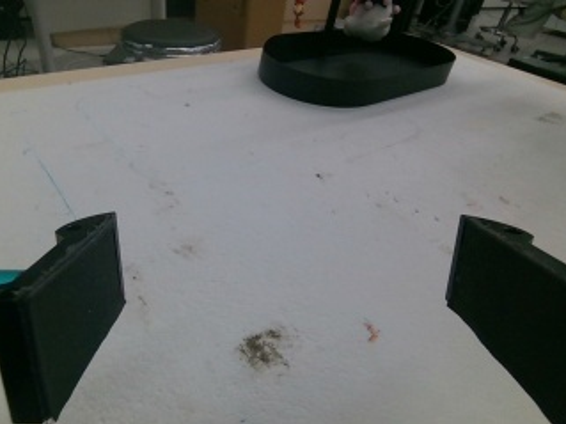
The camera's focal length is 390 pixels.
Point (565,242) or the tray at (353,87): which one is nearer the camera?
Point (565,242) is closer to the camera.

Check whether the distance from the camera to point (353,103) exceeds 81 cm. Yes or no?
No

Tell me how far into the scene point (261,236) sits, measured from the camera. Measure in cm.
23.4 cm, roughly.

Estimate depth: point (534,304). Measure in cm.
It's about 7.8 cm away.

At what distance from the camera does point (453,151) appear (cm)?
The depth is 37.7 cm.

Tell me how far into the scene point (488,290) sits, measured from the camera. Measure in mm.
91 mm or so.

